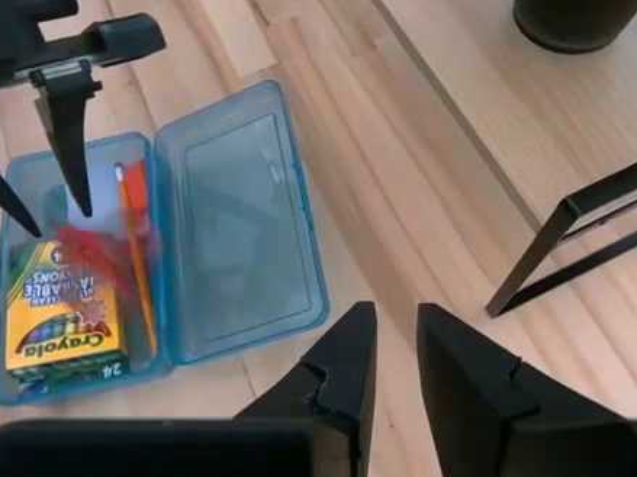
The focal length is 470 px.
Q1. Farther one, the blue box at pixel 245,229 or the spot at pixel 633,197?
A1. The more distant is the blue box at pixel 245,229.

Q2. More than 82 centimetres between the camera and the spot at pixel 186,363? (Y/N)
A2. N

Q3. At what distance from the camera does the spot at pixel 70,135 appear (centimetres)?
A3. It's about 27.4 centimetres away.

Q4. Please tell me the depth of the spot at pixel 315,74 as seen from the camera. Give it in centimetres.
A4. About 47.3 centimetres from the camera.

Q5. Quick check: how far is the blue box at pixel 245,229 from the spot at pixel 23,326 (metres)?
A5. Around 0.175 metres.

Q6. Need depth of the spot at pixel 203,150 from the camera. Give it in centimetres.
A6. About 45.2 centimetres.

